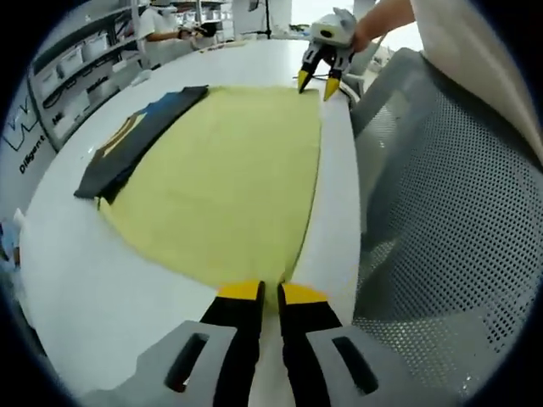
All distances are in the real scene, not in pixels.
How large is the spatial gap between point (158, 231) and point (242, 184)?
0.098 metres

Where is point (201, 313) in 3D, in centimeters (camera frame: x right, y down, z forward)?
(-5.6, 8.4, 11.1)

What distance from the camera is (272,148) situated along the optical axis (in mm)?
209

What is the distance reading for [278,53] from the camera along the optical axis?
2.026 ft

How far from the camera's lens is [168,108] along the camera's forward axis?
29.0 cm

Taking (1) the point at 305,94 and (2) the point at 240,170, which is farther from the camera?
(1) the point at 305,94

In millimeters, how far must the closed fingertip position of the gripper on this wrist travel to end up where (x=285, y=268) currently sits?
14

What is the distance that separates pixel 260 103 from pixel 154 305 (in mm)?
320

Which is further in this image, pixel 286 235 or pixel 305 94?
pixel 305 94

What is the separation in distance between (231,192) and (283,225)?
0.061 m

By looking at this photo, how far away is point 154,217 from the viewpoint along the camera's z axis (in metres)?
0.156

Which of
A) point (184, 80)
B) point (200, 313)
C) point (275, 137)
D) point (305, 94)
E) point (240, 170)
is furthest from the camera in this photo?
point (184, 80)

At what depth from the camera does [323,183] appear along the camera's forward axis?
0.181 meters

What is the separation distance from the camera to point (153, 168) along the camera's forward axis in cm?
19.5

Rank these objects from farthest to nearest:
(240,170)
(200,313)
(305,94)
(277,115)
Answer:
(305,94) → (277,115) → (240,170) → (200,313)

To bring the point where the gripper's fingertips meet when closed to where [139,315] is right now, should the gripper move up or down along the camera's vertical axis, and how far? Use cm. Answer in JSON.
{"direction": "down", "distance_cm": 4.8}

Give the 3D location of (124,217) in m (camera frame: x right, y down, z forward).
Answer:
(-0.173, 0.016, 0.153)

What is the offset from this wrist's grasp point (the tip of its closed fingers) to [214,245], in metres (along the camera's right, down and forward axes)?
(-0.049, -0.015, 0.018)

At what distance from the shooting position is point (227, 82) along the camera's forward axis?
0.363 m

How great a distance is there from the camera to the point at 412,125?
5.67 inches

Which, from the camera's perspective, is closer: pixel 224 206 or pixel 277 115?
pixel 224 206

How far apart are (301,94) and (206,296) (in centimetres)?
35.7

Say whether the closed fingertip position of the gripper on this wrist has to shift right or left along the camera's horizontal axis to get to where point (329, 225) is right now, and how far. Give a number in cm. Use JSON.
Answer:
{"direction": "right", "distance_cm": 5.1}

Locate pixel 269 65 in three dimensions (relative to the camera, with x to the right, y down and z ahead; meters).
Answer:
(-0.019, -0.443, 0.457)

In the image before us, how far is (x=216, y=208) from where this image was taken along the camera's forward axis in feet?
0.534

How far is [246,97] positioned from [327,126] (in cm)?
16.9

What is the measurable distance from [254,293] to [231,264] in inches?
1.86
